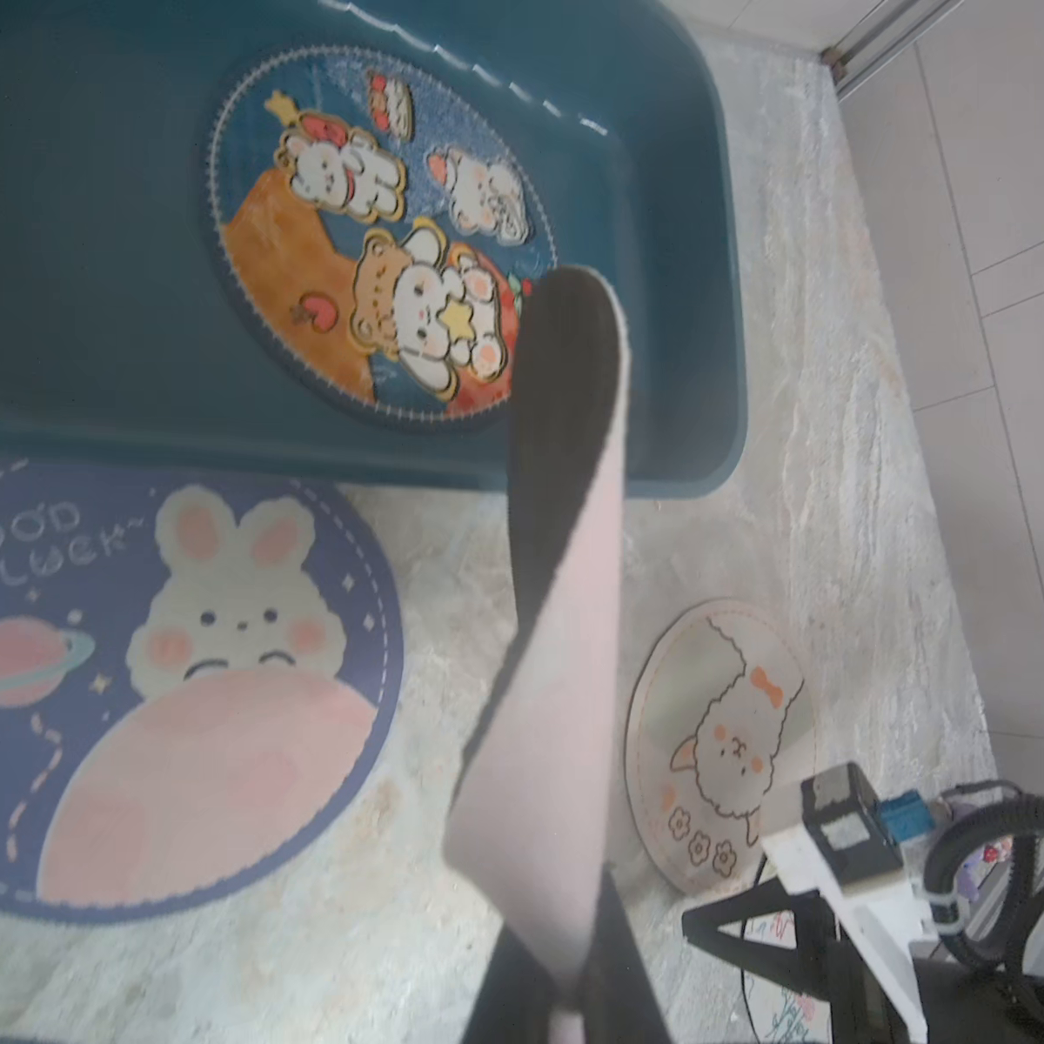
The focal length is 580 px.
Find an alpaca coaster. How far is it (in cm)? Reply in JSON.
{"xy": [720, 732], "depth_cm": 37.0}
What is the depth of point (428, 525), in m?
0.278
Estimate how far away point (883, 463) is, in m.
0.502
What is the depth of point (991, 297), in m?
0.527
